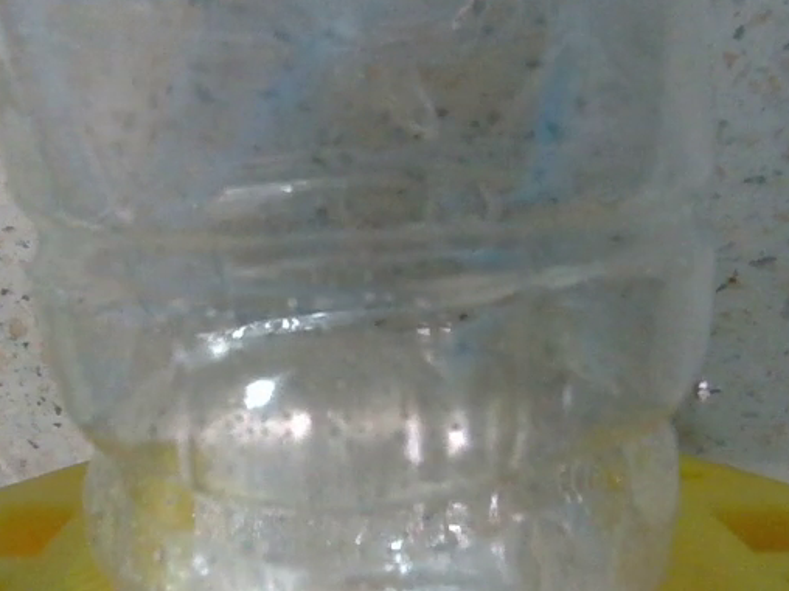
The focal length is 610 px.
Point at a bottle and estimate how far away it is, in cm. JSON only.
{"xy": [354, 132], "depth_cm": 9.4}
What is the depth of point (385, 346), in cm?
7.4
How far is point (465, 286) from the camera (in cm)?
9.0
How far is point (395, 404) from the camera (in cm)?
6.8
